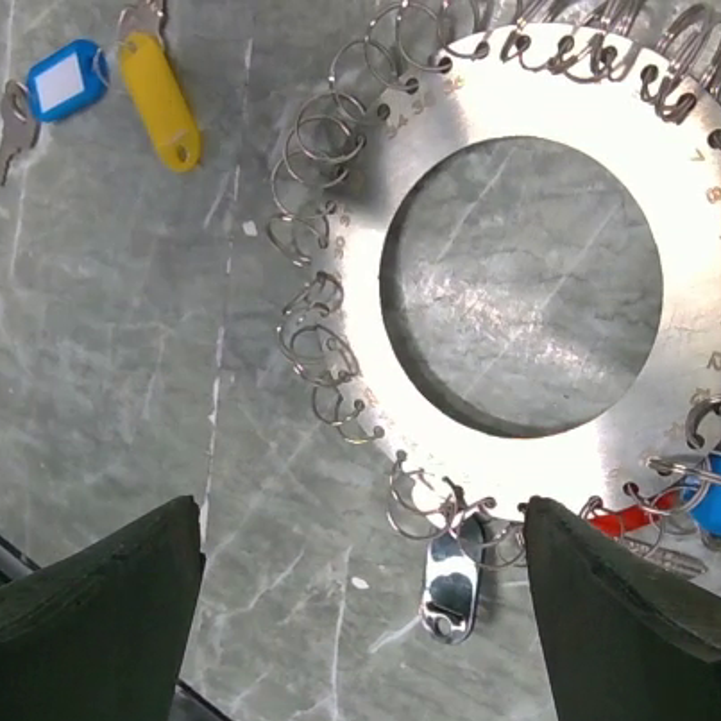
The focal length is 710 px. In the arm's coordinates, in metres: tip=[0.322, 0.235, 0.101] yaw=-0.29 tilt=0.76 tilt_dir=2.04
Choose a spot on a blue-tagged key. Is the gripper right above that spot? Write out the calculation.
Blue-tagged key: at (68, 81)
Spot straight below the gripper: (528, 403)
Gap right in the image ≈ -0.193 m
Gap up in the image ≈ 0.102 m
Image right, in the arm's axes = (cos(yaw), sin(yaw)) = (cos(-0.29), sin(-0.29)) = (0.958, -0.286)
Image up, in the arm's axes = (-sin(yaw), cos(yaw)) = (0.286, 0.958)
Move = gap right · image right + gap up · image up = -0.193 · (0.958, -0.286) + 0.102 · (0.286, 0.958) = (-0.156, 0.153) m
Goal = tip + move = (0.322, 0.235) + (-0.156, 0.153) = (0.166, 0.388) m
Length of the move = √((-0.156)² + 0.153²) = 0.219 m
Lined up (within 0.02 m)? 0.219 ≥ 0.02, so no
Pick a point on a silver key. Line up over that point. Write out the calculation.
Silver key: at (20, 126)
Spot straight below the gripper: (528, 403)
Gap right in the image ≈ -0.238 m
Gap up in the image ≈ 0.088 m
Image right, in the arm's axes = (cos(yaw), sin(yaw)) = (cos(-0.29), sin(-0.29)) = (0.958, -0.286)
Image up, in the arm's axes = (-sin(yaw), cos(yaw)) = (0.286, 0.958)
Move = gap right · image right + gap up · image up = -0.238 · (0.958, -0.286) + 0.088 · (0.286, 0.958) = (-0.203, 0.152) m
Goal = tip + move = (0.322, 0.235) + (-0.203, 0.152) = (0.119, 0.387) m
Length of the move = √((-0.203)² + 0.152²) = 0.254 m
Lined up to begin with (within 0.02 m)? 0.254 ≥ 0.02, so no
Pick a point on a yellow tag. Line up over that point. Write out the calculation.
Yellow tag: at (147, 72)
Spot straight below the gripper: (528, 403)
Gap right in the image ≈ -0.146 m
Gap up in the image ≈ 0.101 m
Image right, in the arm's axes = (cos(yaw), sin(yaw)) = (cos(-0.29), sin(-0.29)) = (0.958, -0.286)
Image up, in the arm's axes = (-sin(yaw), cos(yaw)) = (0.286, 0.958)
Move = gap right · image right + gap up · image up = -0.146 · (0.958, -0.286) + 0.101 · (0.286, 0.958) = (-0.111, 0.139) m
Goal = tip + move = (0.322, 0.235) + (-0.111, 0.139) = (0.211, 0.374) m
Length of the move = √((-0.111)² + 0.139²) = 0.178 m
Lined up to begin with (within 0.02 m)? 0.178 ≥ 0.02, so no
